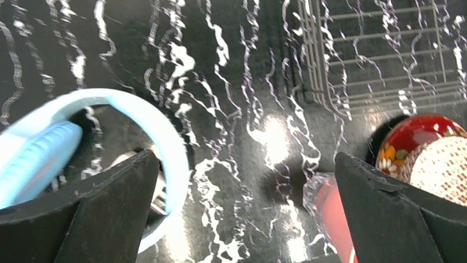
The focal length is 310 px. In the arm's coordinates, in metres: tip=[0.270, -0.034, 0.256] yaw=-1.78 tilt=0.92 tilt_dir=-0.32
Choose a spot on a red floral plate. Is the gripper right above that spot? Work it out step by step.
Red floral plate: pixel (419, 129)
Going straight down, the gripper lands at: (222, 140)
Offset right in the picture ≈ 0.261 m
Offset up in the picture ≈ 0.017 m
Picture right, in the arm's axes = (cos(yaw), sin(yaw)) = (cos(-1.78), sin(-1.78)) = (-0.208, -0.978)
Picture up, in the arm's axes = (-sin(yaw), cos(yaw)) = (0.978, -0.208)
Move = offset right * picture right + offset up * picture up = 0.261 * (-0.208, -0.978) + 0.017 * (0.978, -0.208) = (-0.038, -0.259) m
Goal = tip + move = (0.270, -0.034) + (-0.038, -0.259) = (0.232, -0.293) m
Distance to move = sqrt((-0.038)^2 + (-0.259)^2) = 0.262 m
Lined up (within 0.02 m)? 0.262 >= 0.02, so no
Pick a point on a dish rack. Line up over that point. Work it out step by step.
Dish rack: pixel (399, 11)
Going straight down, the gripper lands at: (222, 140)
Offset right in the picture ≈ 0.248 m
Offset up in the picture ≈ 0.185 m
Picture right, in the arm's axes = (cos(yaw), sin(yaw)) = (cos(-1.78), sin(-1.78)) = (-0.208, -0.978)
Picture up, in the arm's axes = (-sin(yaw), cos(yaw)) = (0.978, -0.208)
Move = offset right * picture right + offset up * picture up = 0.248 * (-0.208, -0.978) + 0.185 * (0.978, -0.208) = (0.129, -0.281) m
Goal = tip + move = (0.270, -0.034) + (0.129, -0.281) = (0.399, -0.315) m
Distance to move = sqrt(0.129^2 + (-0.281)^2) = 0.309 m
Lined up before moving (within 0.02 m)? 0.309 >= 0.02, so no
